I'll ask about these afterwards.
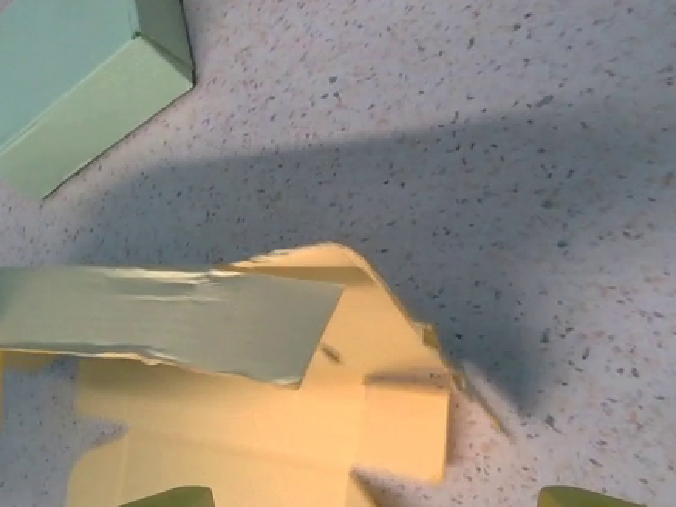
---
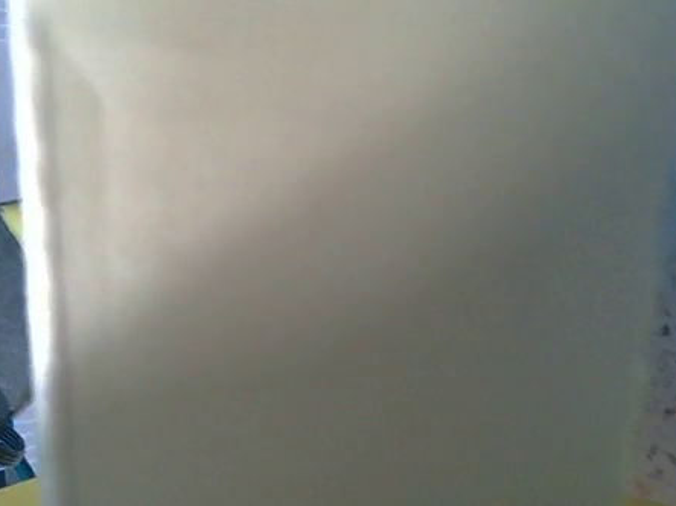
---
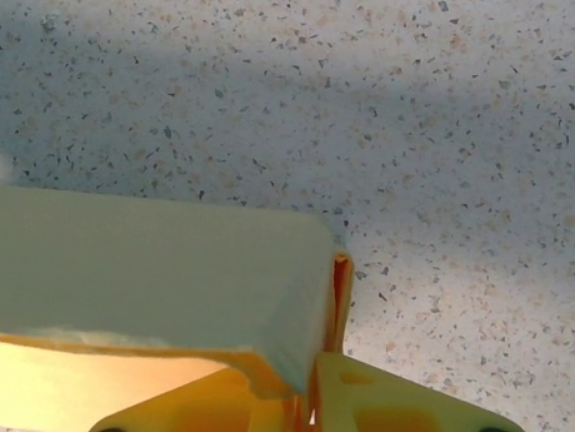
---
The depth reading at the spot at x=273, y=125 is 19.9cm.
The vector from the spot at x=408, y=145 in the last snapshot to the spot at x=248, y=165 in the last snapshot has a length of 6.5cm.
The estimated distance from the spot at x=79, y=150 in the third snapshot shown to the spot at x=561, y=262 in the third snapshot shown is 20.0cm.
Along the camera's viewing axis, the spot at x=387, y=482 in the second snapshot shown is 5.2cm out.
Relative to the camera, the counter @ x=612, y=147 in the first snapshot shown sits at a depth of 23.0cm.
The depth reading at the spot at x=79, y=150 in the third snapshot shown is 20.5cm.
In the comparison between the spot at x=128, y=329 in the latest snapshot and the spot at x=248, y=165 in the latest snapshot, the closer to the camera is the spot at x=128, y=329 in the latest snapshot.
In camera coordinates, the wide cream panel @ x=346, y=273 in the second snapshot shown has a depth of 4.7cm.
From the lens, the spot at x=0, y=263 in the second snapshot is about 15.4cm away.
